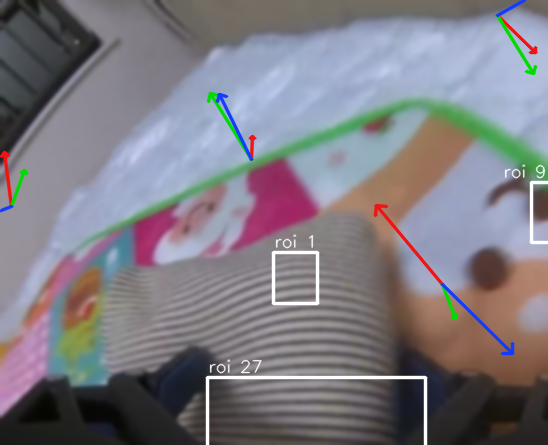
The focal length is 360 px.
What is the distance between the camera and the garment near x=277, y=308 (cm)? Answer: 12
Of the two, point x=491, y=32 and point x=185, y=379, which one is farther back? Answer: point x=491, y=32
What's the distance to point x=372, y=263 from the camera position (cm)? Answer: 13
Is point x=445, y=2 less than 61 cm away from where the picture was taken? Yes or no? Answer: Yes.
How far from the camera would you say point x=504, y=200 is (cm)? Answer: 15
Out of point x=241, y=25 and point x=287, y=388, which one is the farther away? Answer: point x=241, y=25
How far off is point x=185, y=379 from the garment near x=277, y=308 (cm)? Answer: 4
